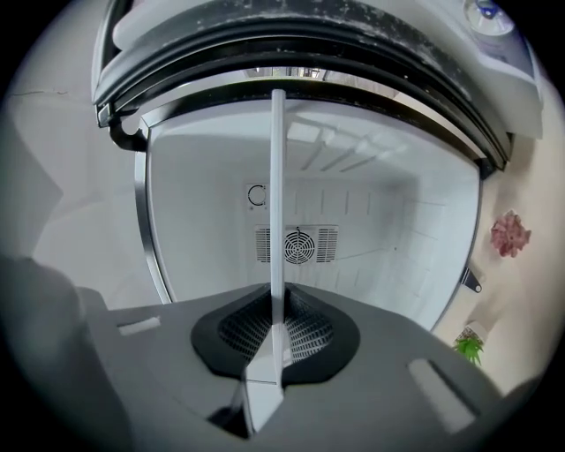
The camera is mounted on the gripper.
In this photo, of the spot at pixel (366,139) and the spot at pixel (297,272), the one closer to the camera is the spot at pixel (366,139).
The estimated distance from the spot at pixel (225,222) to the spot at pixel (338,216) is 25.5 centimetres.
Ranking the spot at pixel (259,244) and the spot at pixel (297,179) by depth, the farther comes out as the spot at pixel (259,244).
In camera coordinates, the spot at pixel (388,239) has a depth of 29.9 centimetres.
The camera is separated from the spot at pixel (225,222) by 27.3 centimetres.
